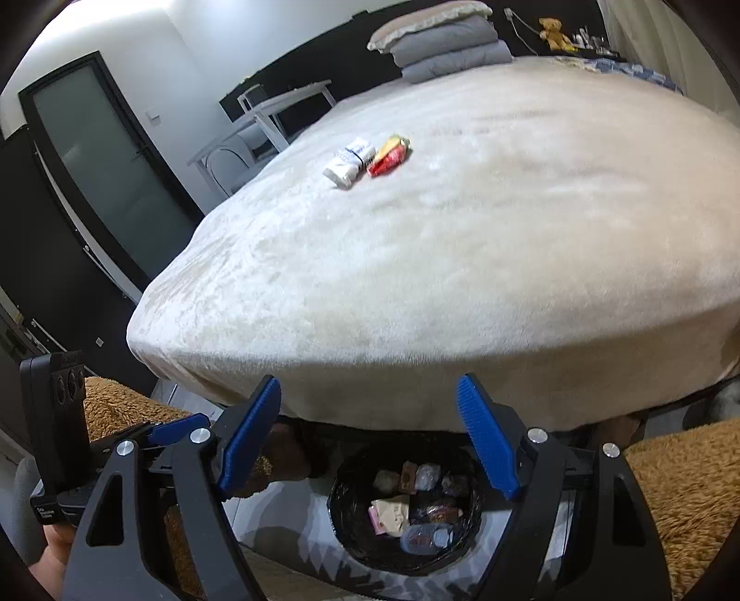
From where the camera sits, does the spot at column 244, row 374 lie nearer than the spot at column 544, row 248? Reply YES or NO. NO
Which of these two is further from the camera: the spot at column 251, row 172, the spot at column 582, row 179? the spot at column 251, row 172
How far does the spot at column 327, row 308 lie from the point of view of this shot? about 21.2 centimetres
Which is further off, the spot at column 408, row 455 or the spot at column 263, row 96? the spot at column 263, row 96
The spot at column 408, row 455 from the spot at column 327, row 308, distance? about 41.2 centimetres
